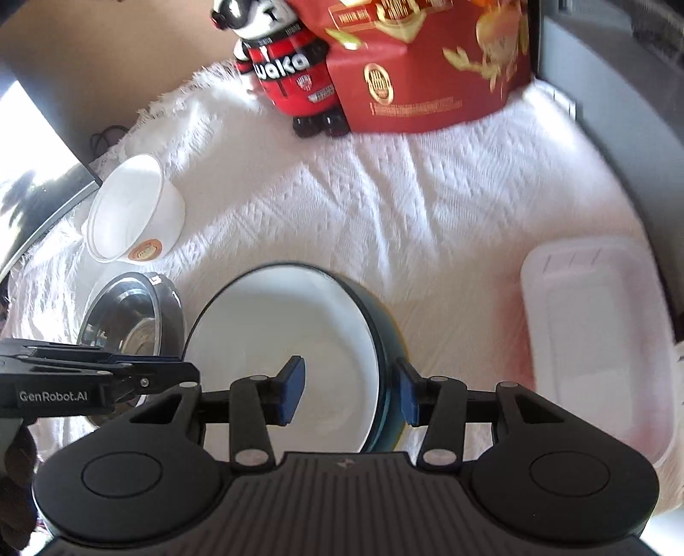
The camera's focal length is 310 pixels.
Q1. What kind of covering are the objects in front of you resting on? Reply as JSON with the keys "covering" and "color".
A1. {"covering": "cloth", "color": "white"}

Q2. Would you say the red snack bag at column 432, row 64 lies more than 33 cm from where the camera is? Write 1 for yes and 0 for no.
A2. 0

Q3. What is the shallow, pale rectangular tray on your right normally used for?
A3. Holding or carrying items

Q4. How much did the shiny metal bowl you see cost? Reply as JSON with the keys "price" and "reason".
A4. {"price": null, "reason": "The photo does not show what the bowl cost, so I can't tell."}

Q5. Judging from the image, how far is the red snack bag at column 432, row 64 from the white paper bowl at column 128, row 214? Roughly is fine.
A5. 41 cm

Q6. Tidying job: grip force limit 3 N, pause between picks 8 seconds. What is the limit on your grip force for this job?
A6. 3 N

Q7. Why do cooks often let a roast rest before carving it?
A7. Resting helps the meat keep more of its juices when it is cut.

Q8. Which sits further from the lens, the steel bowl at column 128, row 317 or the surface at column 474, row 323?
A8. the steel bowl at column 128, row 317

